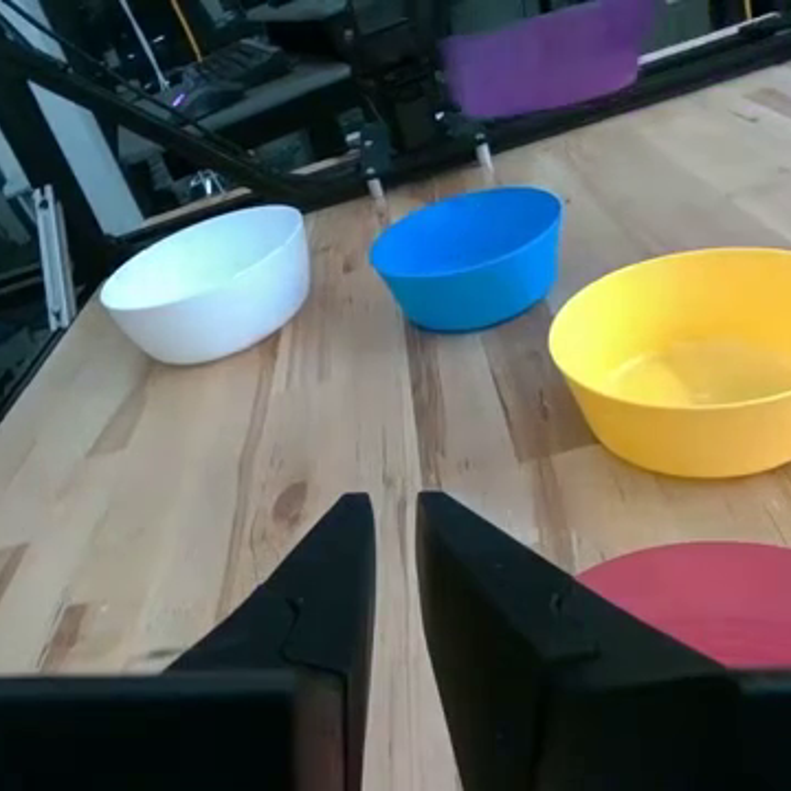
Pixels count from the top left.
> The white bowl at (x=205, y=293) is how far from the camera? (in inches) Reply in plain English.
Its depth is about 18.5in.
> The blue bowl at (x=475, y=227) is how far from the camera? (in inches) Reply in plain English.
Its depth is about 18.9in.
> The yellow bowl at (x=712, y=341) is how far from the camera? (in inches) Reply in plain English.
Its depth is about 13.4in.
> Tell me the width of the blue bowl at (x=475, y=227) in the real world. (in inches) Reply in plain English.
Around 3.9in across.
